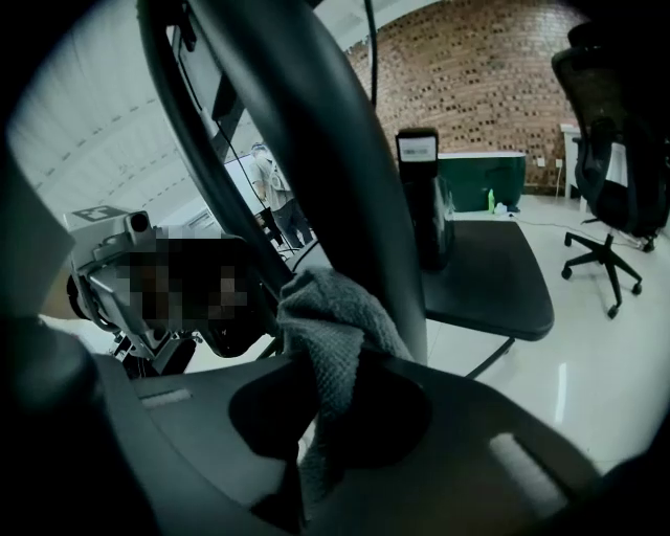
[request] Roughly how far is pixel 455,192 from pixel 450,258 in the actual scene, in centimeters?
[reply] 176.2 centimeters
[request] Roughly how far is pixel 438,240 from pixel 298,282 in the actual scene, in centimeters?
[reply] 16.4 centimeters
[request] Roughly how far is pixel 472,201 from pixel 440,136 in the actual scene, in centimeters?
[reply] 97.2 centimeters
